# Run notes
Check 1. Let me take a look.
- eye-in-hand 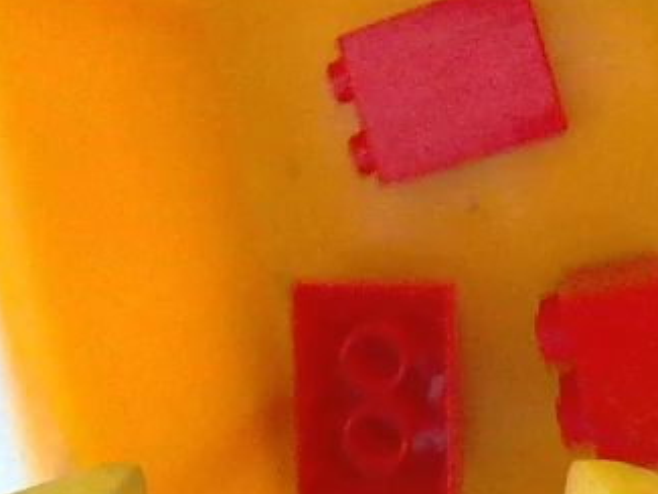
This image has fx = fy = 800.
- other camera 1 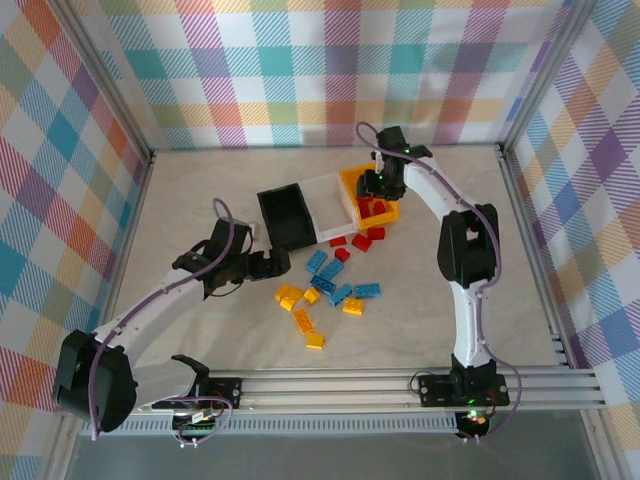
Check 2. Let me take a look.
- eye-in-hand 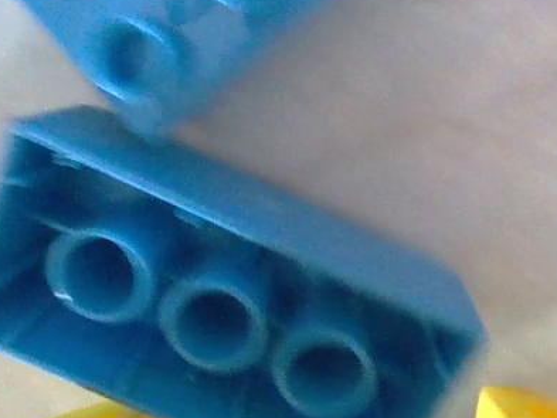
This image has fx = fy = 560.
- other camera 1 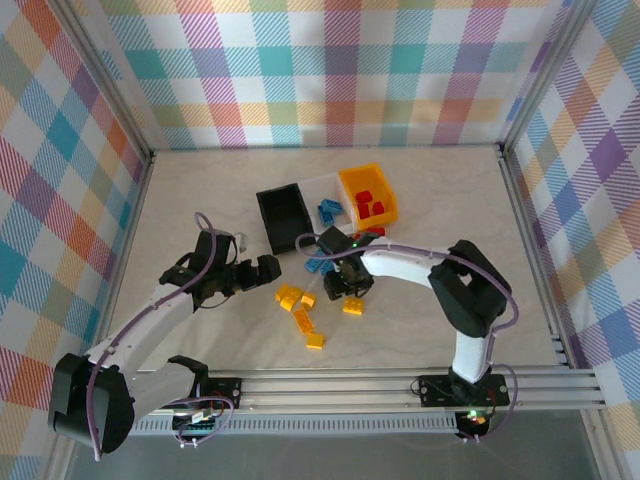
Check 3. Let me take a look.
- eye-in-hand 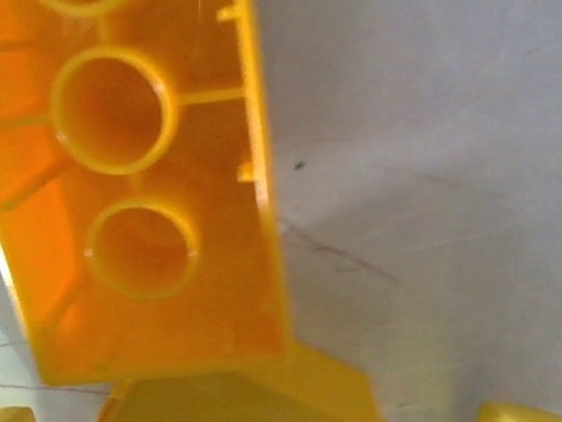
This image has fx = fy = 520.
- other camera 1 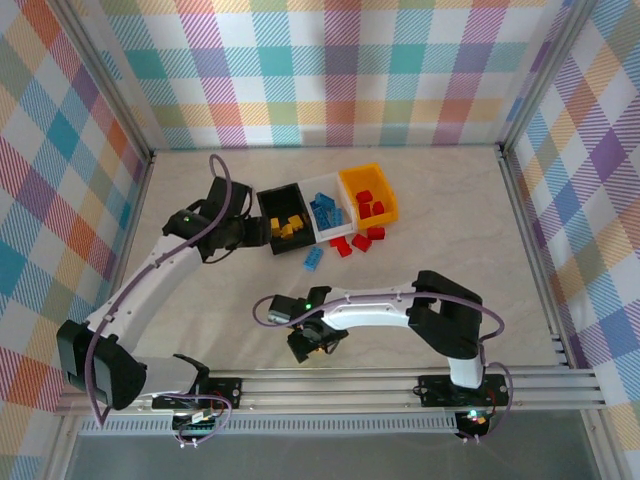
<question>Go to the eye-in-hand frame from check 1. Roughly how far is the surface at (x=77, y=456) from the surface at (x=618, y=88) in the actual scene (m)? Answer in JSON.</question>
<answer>{"value_m": 0.120}</answer>
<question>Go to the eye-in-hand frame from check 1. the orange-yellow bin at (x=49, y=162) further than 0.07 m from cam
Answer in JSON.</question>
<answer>{"value": true}</answer>
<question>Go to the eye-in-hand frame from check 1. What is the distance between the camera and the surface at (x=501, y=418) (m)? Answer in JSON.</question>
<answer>{"value_m": 0.173}</answer>
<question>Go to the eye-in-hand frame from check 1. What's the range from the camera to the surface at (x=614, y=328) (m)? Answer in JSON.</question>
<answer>{"value_m": 0.139}</answer>
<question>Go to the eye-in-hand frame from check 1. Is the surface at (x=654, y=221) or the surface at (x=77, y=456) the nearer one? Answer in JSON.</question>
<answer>{"value": "surface at (x=77, y=456)"}</answer>
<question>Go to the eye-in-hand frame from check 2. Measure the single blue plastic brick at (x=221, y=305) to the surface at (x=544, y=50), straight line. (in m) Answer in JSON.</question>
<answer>{"value_m": 0.061}</answer>
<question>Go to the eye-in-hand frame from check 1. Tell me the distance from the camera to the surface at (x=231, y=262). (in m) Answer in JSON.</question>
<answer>{"value_m": 0.170}</answer>
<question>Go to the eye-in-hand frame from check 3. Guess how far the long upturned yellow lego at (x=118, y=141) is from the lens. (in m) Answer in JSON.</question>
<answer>{"value_m": 0.060}</answer>
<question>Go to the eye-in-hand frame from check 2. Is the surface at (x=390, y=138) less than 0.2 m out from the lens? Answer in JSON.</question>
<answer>{"value": true}</answer>
